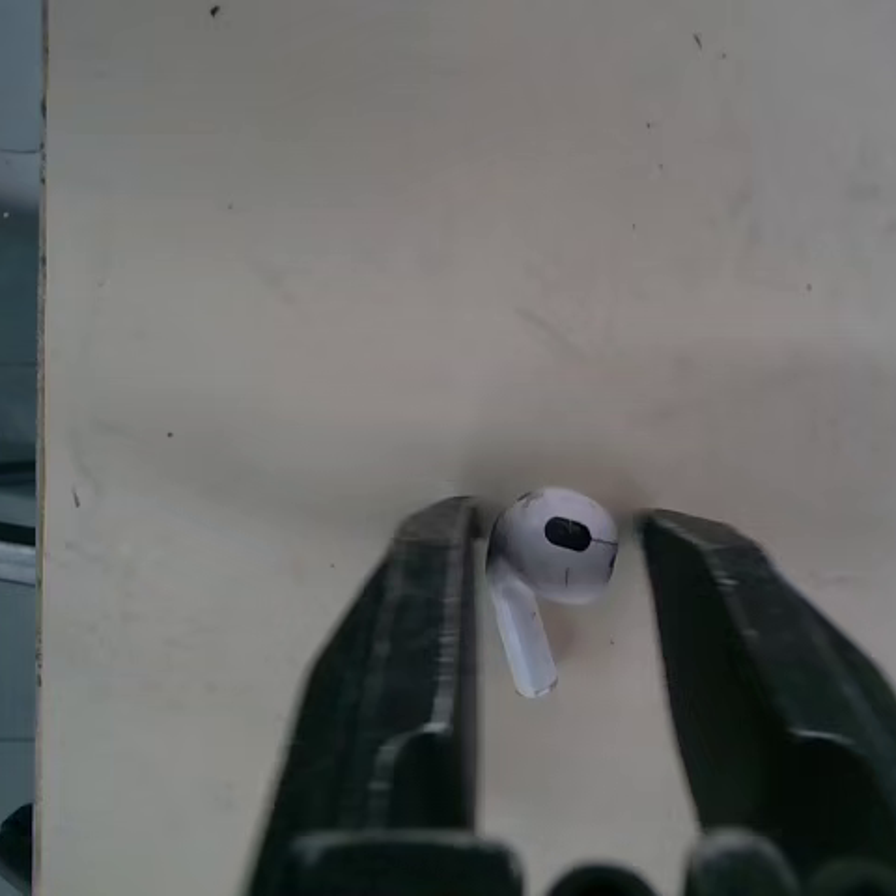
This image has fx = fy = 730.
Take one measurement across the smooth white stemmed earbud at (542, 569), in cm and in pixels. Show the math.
True span ≈ 2.5 cm
Edge pixels: (502, 644), (583, 495)
Span in pixels = sqrt((583 - 502)^2 + (644 - 495)^2) = 170 px
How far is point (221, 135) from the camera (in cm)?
9.3
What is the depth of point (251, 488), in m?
0.10
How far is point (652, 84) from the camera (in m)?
0.09
